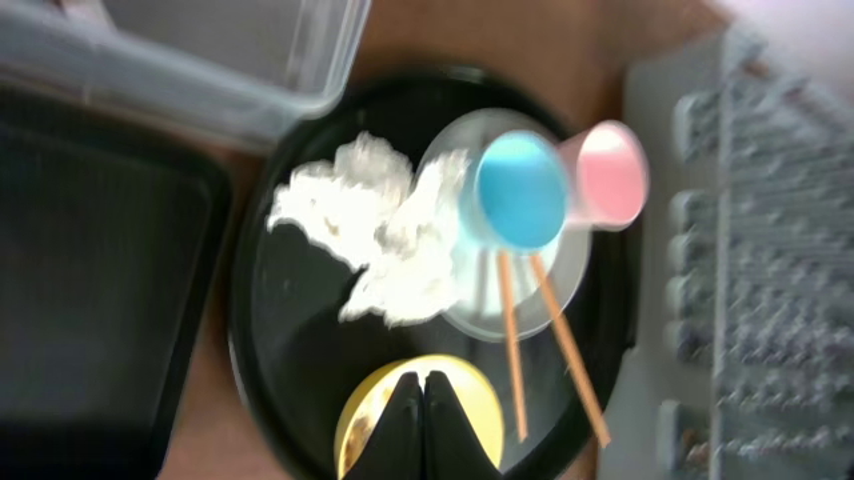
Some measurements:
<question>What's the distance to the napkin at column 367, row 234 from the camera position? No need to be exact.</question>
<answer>Somewhere near 297 mm.</answer>
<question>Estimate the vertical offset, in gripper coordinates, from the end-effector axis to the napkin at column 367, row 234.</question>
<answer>It's 54 mm down.</answer>
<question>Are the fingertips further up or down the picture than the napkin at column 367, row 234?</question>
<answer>In the picture, the fingertips appear further down.</answer>
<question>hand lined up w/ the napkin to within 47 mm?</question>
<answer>no</answer>
